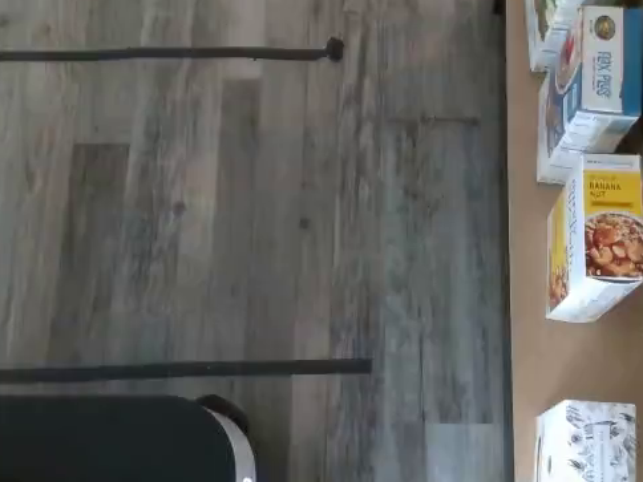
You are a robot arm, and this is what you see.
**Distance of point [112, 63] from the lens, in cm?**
Roughly 116.4 cm.

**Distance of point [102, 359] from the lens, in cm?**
Roughly 105.5 cm.

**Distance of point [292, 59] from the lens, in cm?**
Roughly 114.4 cm.

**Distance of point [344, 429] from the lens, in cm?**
Roughly 99.4 cm.

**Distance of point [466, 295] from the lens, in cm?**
Roughly 102.3 cm.

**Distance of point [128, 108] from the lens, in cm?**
Roughly 114.3 cm.

